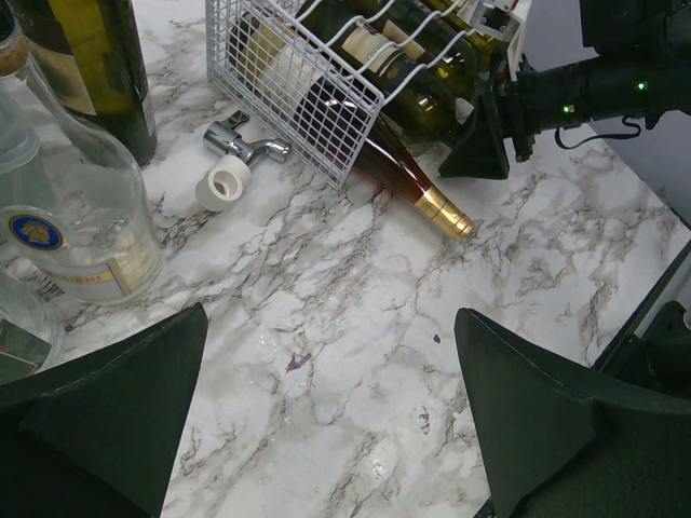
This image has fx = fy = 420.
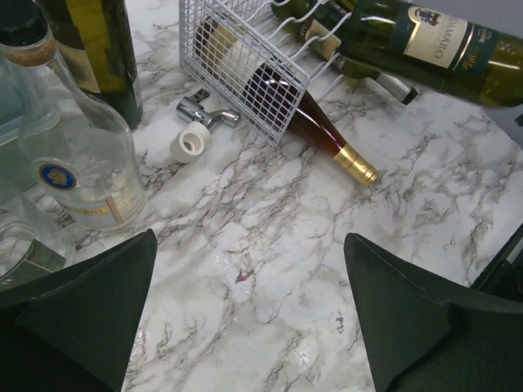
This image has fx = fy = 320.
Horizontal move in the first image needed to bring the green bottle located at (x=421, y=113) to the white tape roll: left.
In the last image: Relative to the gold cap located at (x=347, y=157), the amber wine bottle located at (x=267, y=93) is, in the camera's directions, 4.4in left, 3.0in up and 1.6in back.
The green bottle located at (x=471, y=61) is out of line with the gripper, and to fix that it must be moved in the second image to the left.
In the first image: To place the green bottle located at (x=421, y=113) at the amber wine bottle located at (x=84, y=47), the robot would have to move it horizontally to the left in the image.
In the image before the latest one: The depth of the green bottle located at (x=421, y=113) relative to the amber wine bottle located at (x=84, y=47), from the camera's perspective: farther.
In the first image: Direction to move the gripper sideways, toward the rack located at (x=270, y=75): left.
